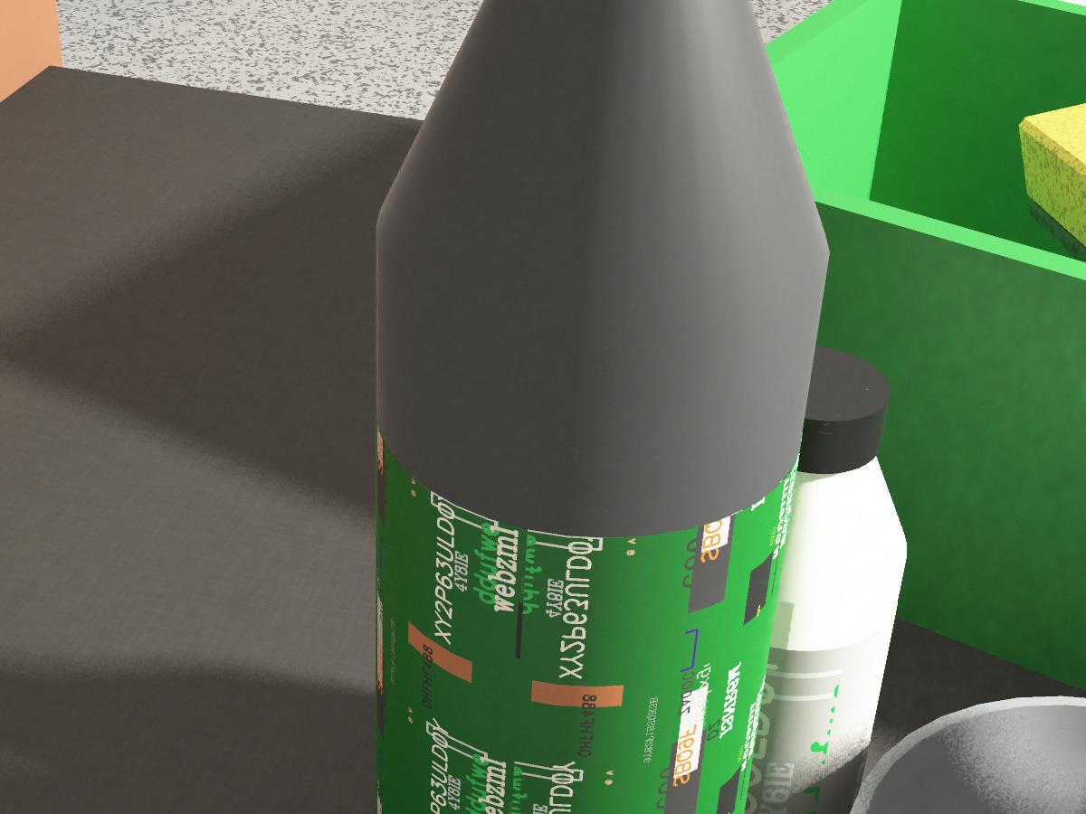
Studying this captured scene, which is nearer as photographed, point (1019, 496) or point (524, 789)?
point (524, 789)

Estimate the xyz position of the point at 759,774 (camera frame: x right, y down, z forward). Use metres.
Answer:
(0.049, 0.083, 0.398)

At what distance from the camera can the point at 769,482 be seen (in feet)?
0.975

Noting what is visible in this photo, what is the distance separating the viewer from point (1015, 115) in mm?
628

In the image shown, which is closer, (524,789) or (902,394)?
(524,789)

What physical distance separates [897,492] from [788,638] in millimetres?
128

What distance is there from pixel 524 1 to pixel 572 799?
0.462ft

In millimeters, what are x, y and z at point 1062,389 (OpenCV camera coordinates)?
(132, -4, 452)

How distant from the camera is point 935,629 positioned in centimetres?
50.7

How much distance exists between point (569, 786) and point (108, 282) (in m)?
0.395

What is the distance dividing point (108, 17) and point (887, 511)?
3.223m

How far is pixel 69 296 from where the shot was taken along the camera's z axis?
64.6 cm

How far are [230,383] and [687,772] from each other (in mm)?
318

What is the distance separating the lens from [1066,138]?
507 mm

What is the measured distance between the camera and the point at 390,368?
29.4cm

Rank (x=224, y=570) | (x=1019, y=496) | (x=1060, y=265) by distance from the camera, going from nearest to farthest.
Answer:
(x=1060, y=265)
(x=1019, y=496)
(x=224, y=570)

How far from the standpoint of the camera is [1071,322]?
1.452 ft

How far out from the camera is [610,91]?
0.855ft

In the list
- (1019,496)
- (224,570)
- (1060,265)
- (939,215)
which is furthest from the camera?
(939,215)

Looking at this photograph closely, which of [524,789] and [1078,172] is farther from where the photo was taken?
[1078,172]

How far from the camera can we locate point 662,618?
29.7 cm

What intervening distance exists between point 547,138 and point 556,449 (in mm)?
48

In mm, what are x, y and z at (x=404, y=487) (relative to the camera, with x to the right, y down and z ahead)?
(-23, 14, 301)
